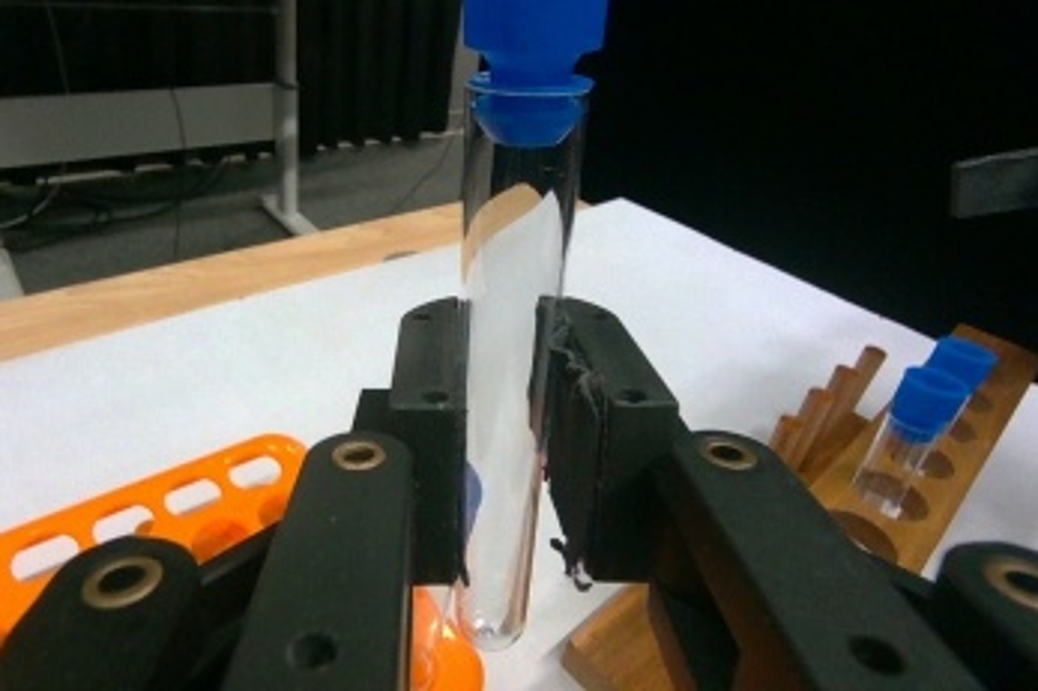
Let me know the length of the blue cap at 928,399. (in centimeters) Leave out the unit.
2.4
